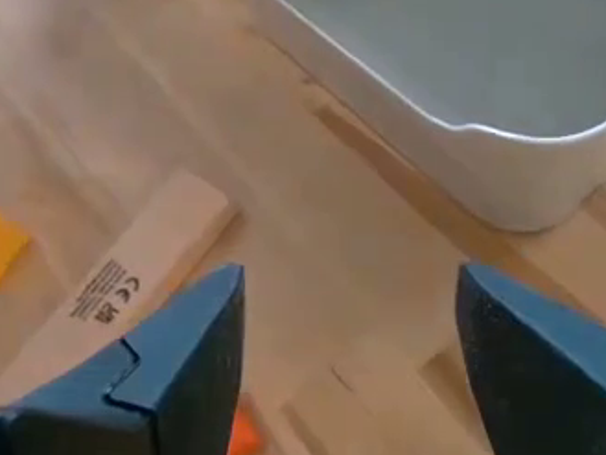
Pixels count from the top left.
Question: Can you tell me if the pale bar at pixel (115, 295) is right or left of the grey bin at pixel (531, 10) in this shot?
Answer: left

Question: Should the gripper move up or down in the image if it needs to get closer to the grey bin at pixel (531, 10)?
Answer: up

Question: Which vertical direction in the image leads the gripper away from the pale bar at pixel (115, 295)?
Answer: up

